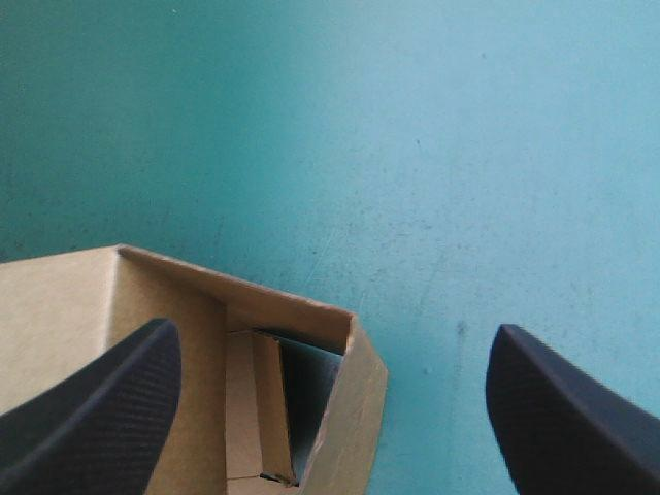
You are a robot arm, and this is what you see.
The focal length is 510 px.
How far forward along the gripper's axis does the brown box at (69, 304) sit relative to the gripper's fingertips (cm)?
8.1 centimetres
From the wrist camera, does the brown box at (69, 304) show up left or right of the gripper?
Left
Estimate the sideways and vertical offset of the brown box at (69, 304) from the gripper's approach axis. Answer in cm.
10.7 centimetres to the left, 3.2 centimetres down
